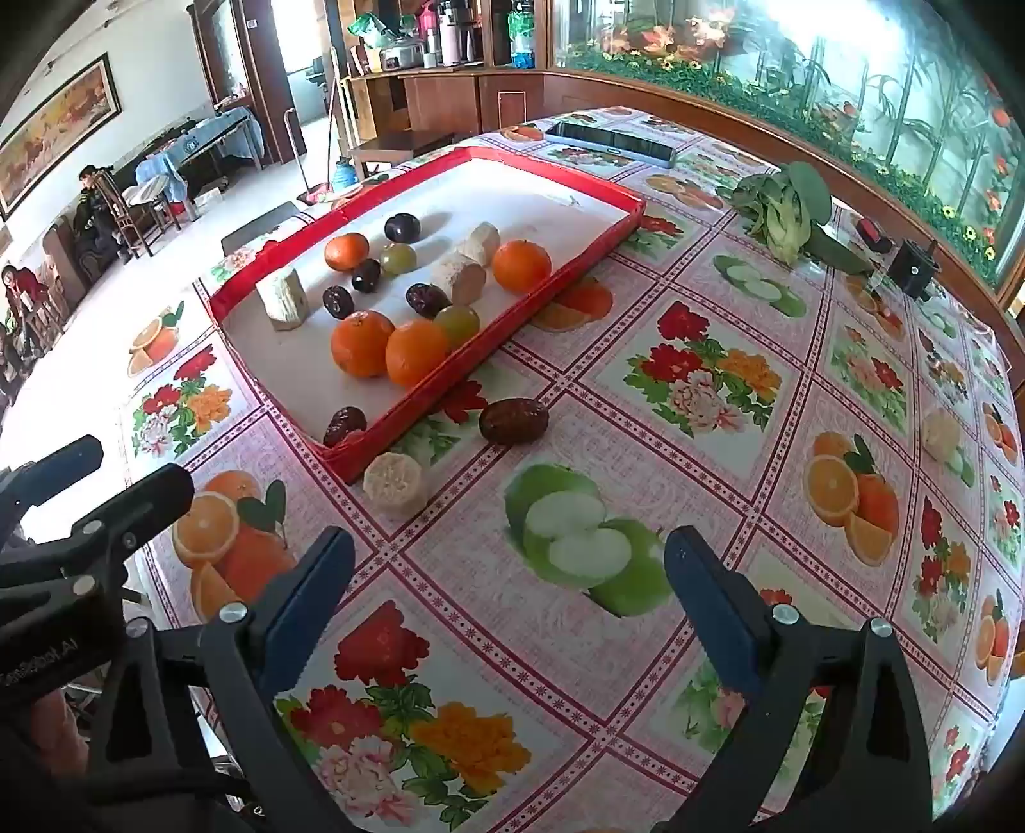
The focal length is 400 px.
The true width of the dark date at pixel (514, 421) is 2.2 cm.
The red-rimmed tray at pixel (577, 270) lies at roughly 23.6 cm from the camera.
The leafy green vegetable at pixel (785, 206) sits 27.0 cm from the camera.
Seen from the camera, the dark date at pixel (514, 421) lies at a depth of 18.0 cm.
